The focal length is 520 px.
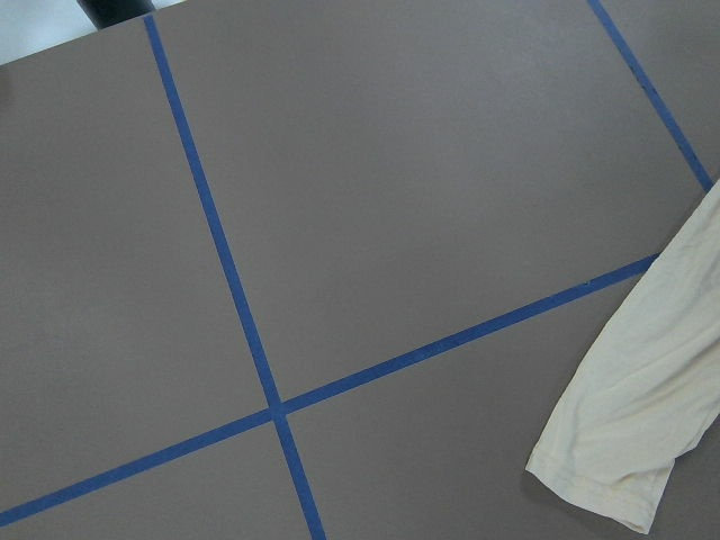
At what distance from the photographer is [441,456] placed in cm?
39.4

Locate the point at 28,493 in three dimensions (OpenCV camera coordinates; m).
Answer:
(-0.254, 0.169, 0.398)

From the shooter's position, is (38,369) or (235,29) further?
(235,29)

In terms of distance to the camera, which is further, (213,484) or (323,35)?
(323,35)

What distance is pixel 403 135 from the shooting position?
463 mm

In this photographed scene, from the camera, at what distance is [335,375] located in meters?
0.412

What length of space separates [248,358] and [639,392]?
304mm

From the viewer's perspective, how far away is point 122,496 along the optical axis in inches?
15.53

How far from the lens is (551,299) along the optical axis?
0.422m

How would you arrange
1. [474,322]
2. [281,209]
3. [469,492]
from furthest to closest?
1. [281,209]
2. [474,322]
3. [469,492]

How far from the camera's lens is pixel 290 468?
0.395m

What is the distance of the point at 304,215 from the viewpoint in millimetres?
447

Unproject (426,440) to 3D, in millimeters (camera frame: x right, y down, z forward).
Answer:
(50, 127, 397)

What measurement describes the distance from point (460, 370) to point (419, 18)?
32.8 cm

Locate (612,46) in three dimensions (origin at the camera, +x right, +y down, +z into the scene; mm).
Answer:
(231, -207, 478)

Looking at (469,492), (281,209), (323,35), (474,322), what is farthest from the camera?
(323,35)

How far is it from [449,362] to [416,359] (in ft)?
0.084

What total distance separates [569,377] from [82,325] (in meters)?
0.393

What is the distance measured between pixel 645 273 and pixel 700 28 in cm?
24.7

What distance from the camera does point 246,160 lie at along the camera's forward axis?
462 millimetres

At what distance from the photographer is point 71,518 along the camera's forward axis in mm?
392

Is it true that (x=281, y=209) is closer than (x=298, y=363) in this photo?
No

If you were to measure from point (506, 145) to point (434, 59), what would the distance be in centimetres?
10.7
